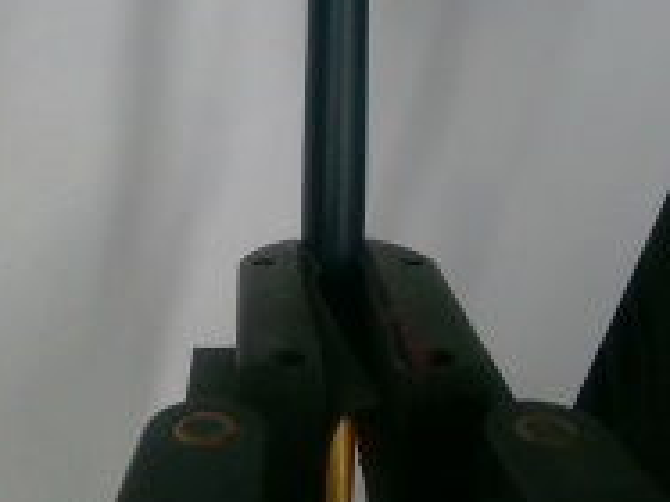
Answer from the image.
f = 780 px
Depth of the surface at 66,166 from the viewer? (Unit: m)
Roughly 0.15 metres.

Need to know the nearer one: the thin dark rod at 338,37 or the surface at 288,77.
The thin dark rod at 338,37.

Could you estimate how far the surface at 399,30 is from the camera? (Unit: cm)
Roughly 16 centimetres.

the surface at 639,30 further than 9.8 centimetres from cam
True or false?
True.

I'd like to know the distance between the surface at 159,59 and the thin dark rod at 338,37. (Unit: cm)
Roughly 8 centimetres.

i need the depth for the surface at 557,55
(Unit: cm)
Roughly 17 centimetres.

